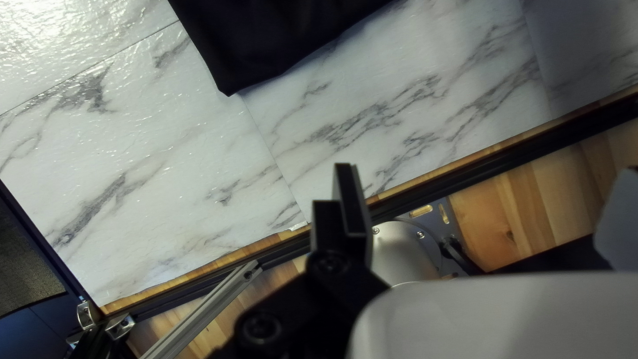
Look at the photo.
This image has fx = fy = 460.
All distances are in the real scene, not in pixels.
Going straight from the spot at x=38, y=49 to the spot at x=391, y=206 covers 17.1 inches.
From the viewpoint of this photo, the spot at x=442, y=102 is 20.5 inches away.
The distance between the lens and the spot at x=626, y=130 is 21.7 inches.
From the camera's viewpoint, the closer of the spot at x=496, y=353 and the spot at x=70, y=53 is the spot at x=496, y=353.
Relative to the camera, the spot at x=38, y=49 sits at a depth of 18.6 inches.
